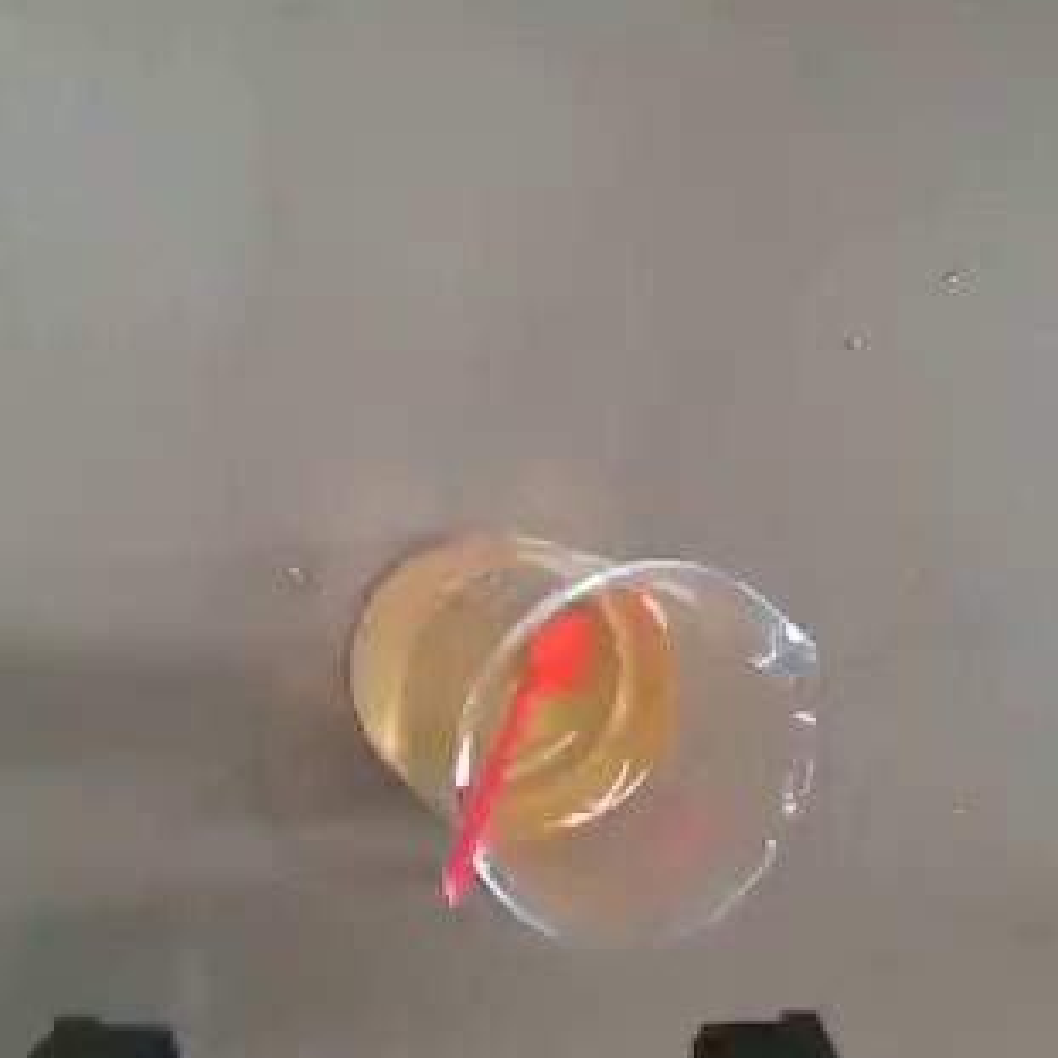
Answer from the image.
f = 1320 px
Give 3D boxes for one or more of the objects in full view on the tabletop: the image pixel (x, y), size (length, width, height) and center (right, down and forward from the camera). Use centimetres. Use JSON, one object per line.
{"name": "clear glass cup", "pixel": [641, 797], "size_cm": [7.8, 7.6, 9.1], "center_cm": [0.6, 4.1, 29.7]}

